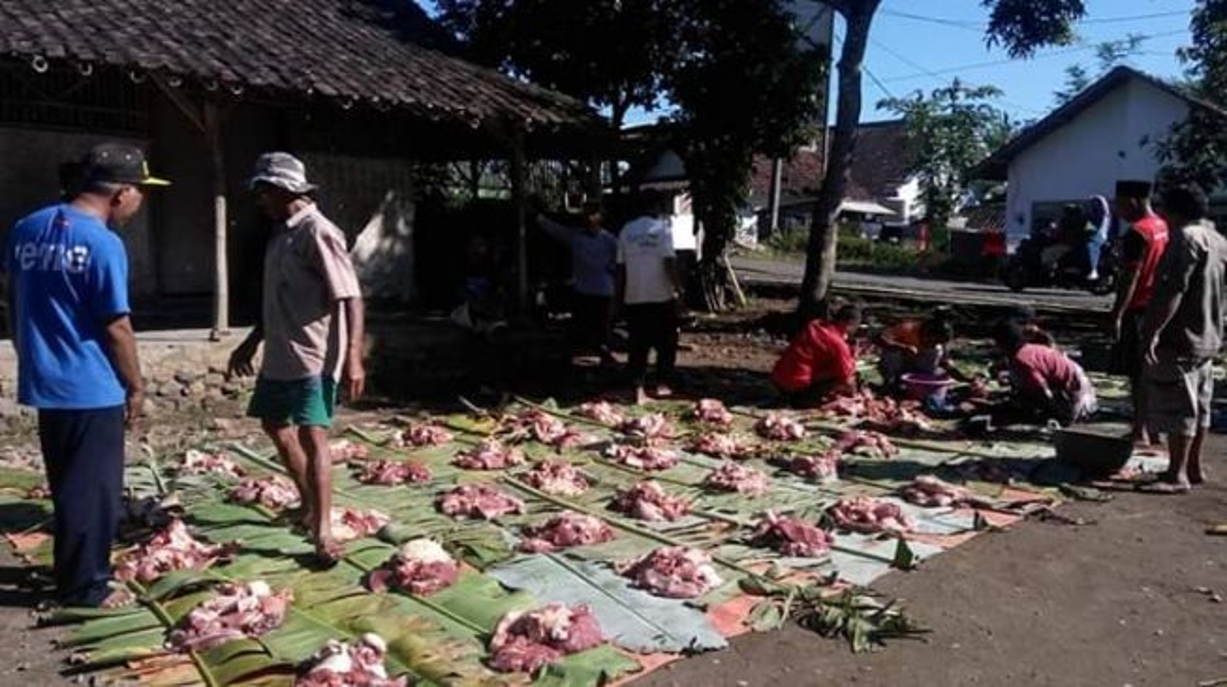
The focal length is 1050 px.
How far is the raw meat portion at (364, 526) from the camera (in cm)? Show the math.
Edge pixels: (331, 520), (389, 520)
True size ≈ 31.0 cm
Size in the image = 389 - 331 = 58 px
Depth = focal length * true size / size in the image = 1050 * 31.0 / 58 = 561.2 cm
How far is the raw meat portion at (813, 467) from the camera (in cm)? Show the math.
Edge pixels: (788, 466), (838, 466)
True size ≈ 33.5 cm
Size in the image = 838 - 788 = 50 px
Depth = focal length * true size / size in the image = 1050 * 33.5 / 50 = 703.5 cm
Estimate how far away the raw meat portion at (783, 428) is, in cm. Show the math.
Edge pixels: (754, 424), (806, 429)
True size ≈ 40.0 cm
Size in the image = sqrt((806 - 754)^2 + (429 - 424)^2) = 52 px
Depth = focal length * true size / size in the image = 1050 * 40.0 / 52 = 807.7 cm
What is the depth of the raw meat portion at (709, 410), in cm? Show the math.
Edge pixels: (690, 408), (733, 418)
True size ≈ 36.4 cm
Size in the image = sqrt((733 - 690)^2 + (418 - 408)^2) = 44 px
Depth = focal length * true size / size in the image = 1050 * 36.4 / 44 = 868.6 cm
